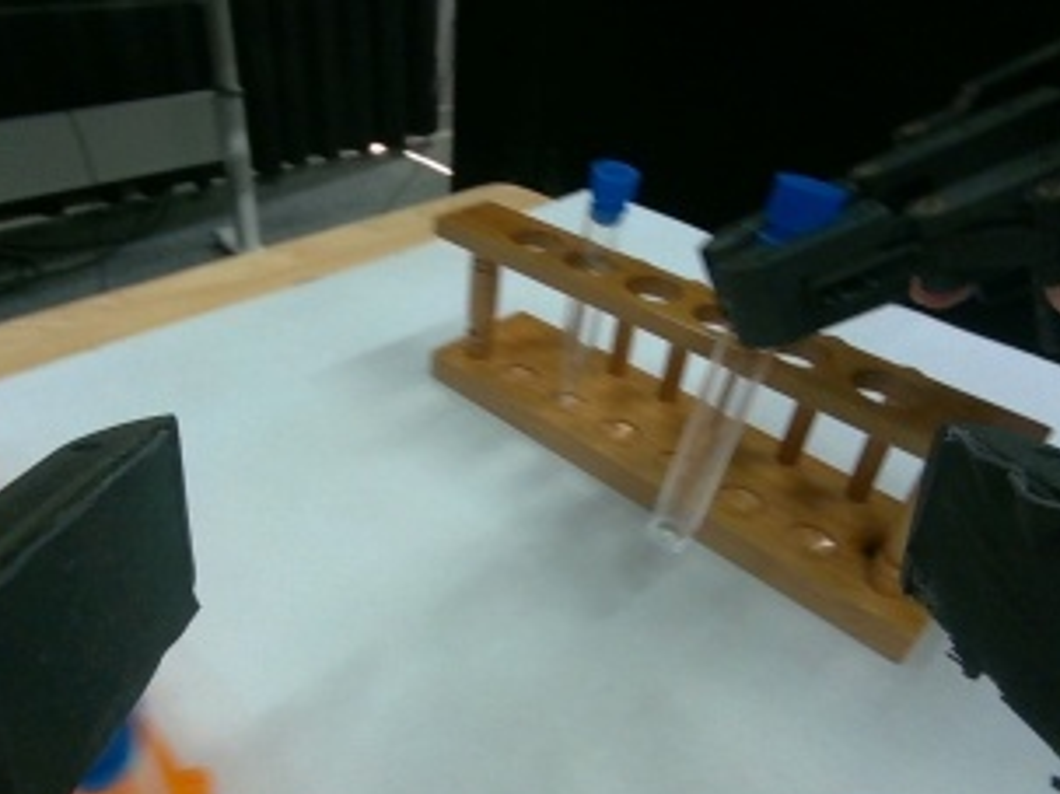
Q: Splitting the photo down the middle, which half would be wrong to throw away if the blue cap at pixel x=806, y=201 is needed, right or left?
1) left 2) right
A: 2
Q: Would a depth camera at this viewpoint give the blue cap at pixel x=806, y=201 a lesser depth reading than the test tube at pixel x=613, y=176?
1) no 2) yes
A: 2
Q: A list sorted from nearest to farthest from the camera puts the test tube before the blue cap at pixel x=806, y=201. Is that order correct or wrong?
1) correct 2) wrong
A: 2
Q: Sliding the test tube straight sideways in the image until it meets the blue cap at pixel x=806, y=201, which direction would it travel: right or left?
1) left 2) right
A: 2
